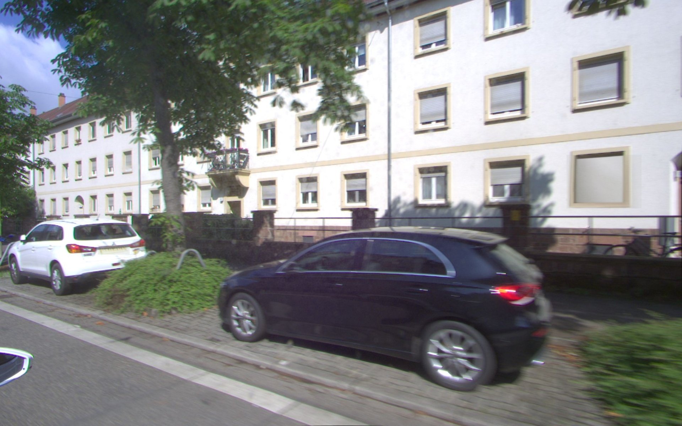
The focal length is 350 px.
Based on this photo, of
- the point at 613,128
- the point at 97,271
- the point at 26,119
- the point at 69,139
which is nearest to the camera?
the point at 97,271

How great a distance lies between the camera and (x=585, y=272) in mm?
6438

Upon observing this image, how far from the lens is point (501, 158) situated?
41.8 ft

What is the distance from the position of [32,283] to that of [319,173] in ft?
37.0

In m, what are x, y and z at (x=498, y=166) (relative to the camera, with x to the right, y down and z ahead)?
(5.81, -1.90, 12.93)

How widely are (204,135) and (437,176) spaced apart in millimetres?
8954

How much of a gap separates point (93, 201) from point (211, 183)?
16.6 metres

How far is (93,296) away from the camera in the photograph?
690 centimetres

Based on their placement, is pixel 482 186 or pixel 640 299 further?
pixel 482 186

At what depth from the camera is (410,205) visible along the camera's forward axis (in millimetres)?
14593

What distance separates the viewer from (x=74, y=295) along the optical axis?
7.47 metres

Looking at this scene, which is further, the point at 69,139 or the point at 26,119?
the point at 69,139

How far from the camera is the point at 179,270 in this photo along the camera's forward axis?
6397 millimetres

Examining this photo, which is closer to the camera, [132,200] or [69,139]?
[132,200]

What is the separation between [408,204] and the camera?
1465 cm

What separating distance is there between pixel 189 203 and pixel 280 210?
25.7 ft

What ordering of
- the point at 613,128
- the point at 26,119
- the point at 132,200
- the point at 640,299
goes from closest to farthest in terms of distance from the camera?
the point at 640,299, the point at 613,128, the point at 26,119, the point at 132,200

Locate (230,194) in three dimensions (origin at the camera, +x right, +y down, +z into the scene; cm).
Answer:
(-660, -146, 2081)

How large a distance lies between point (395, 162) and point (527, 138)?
5.05 metres

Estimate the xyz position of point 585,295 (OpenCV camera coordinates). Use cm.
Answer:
(442, 133, 632)

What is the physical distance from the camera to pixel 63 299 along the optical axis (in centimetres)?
714

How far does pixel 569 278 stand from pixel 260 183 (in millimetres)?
15708

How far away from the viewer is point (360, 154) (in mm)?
15844
